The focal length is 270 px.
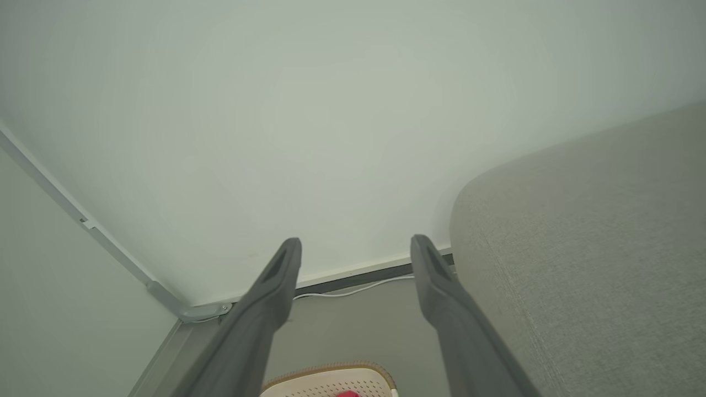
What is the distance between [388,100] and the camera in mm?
548

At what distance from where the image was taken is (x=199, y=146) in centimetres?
63.7

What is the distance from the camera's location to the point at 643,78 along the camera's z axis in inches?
19.05

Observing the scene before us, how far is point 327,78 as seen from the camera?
53.3cm

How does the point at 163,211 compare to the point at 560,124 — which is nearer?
the point at 560,124

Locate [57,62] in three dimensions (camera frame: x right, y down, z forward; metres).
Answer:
(-0.627, -0.333, 0.538)

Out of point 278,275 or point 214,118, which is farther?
point 214,118

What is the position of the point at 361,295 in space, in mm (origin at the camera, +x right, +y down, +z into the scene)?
(27, 232, 822)

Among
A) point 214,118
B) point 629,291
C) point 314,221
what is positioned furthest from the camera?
point 314,221

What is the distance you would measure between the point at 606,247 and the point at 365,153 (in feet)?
1.517

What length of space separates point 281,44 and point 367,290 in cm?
66.1

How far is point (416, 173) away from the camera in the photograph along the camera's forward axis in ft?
2.091

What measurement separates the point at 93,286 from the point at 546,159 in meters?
1.112

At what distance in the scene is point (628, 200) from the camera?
26.9 centimetres

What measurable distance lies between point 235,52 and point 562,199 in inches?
23.41

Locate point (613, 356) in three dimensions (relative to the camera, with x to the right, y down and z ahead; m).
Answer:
(0.189, 0.099, 0.187)

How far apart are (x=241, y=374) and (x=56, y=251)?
0.970 m

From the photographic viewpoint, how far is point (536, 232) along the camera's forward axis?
304mm

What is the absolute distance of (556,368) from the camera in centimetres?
21.1

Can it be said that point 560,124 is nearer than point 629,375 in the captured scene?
No

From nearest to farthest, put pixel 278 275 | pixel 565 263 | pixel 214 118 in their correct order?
pixel 278 275 → pixel 565 263 → pixel 214 118

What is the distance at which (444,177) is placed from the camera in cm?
64.0

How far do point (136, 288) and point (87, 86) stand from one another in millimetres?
594
